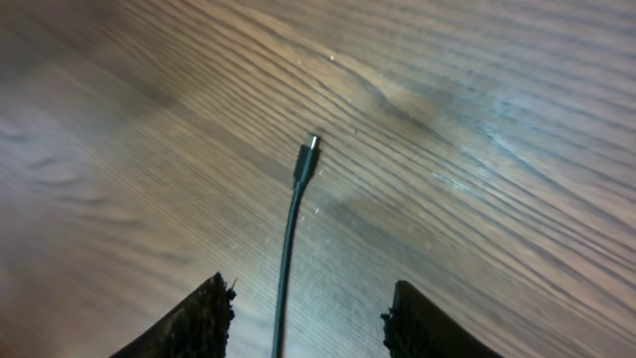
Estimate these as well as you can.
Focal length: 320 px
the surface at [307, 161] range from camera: 7 inches
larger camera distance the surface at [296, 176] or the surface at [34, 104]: the surface at [34, 104]
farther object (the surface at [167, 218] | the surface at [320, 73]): the surface at [167, 218]
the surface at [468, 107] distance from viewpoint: 6 inches
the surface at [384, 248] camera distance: 7 inches
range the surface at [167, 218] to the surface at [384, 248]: 6 inches
